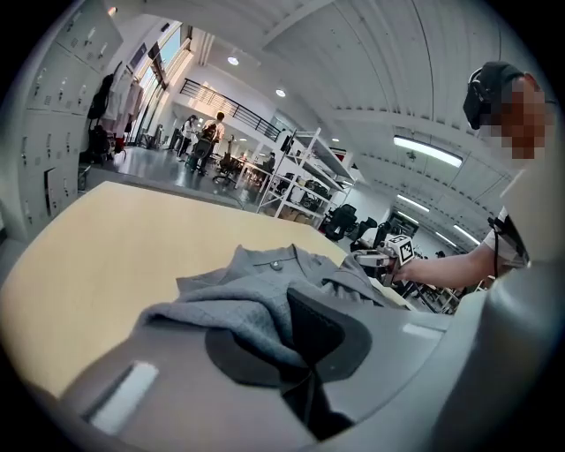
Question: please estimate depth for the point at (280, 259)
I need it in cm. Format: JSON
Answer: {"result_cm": 33.1}

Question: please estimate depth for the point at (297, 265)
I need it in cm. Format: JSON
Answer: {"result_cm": 34.9}

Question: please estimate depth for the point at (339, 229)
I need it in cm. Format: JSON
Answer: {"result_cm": 277.2}

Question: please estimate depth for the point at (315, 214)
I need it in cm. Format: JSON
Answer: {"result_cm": 293.2}

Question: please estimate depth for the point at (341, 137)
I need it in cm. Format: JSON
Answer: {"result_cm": 286.1}

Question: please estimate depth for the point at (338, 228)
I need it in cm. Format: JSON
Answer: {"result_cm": 277.1}

